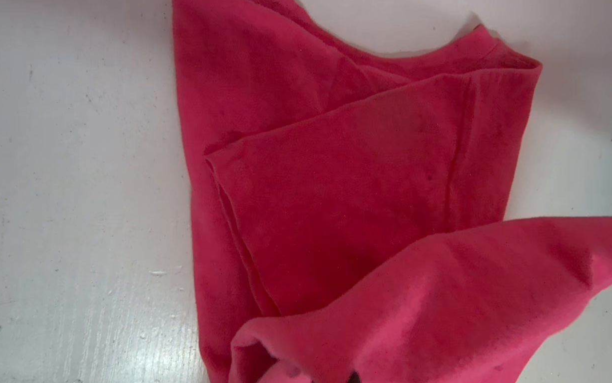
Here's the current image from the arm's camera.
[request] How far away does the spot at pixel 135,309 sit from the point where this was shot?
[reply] 19.1 centimetres, roughly.
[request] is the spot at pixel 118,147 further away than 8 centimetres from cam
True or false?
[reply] True
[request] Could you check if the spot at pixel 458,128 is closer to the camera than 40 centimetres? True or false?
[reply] True
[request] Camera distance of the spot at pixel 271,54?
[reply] It's about 19.0 centimetres away.
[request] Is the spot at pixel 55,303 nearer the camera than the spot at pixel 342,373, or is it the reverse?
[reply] Should be the spot at pixel 342,373.
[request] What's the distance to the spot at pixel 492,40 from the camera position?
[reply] Approximately 24.5 centimetres.
